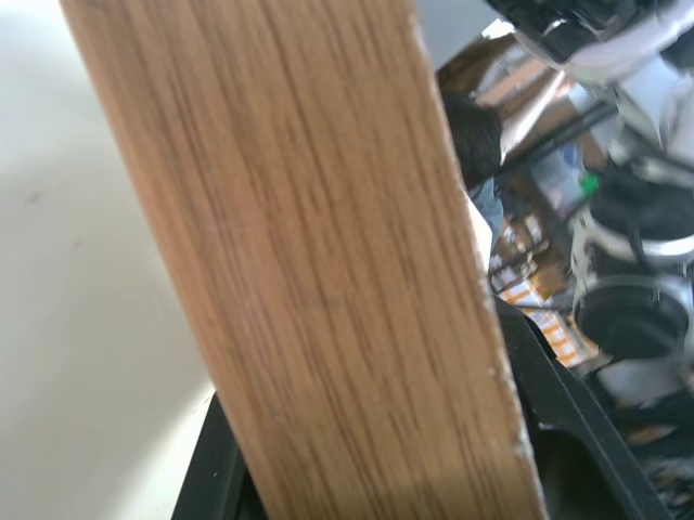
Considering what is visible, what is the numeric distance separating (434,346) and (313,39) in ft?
0.137

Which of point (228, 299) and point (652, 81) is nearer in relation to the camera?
point (228, 299)

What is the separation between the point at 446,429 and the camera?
0.186ft

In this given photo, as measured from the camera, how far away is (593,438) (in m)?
0.062

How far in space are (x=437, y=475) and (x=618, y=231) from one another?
0.228 metres

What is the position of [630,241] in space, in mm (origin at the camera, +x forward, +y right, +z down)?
(232, 155, -11)

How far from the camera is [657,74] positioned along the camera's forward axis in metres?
0.178

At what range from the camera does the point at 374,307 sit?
0.055 meters

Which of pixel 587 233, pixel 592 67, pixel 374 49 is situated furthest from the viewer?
pixel 587 233

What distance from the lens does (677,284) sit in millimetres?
244

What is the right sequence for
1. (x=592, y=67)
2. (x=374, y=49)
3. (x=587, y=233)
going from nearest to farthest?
(x=374, y=49) → (x=592, y=67) → (x=587, y=233)

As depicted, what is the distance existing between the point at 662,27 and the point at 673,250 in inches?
4.72

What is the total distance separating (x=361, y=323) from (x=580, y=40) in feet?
0.458

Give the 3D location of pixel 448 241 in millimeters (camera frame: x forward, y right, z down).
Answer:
(55, 13, -3)

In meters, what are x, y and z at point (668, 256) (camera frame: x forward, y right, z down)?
(0.230, 0.175, -0.003)

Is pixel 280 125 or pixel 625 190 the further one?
pixel 625 190

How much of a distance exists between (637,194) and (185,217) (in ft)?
0.792

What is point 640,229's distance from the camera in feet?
0.742

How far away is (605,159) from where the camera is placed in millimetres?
237

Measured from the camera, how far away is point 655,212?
21.9 centimetres

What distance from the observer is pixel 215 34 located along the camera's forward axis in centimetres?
5.2

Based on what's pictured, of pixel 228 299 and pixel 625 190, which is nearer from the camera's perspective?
pixel 228 299

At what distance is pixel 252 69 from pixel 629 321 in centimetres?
28.7
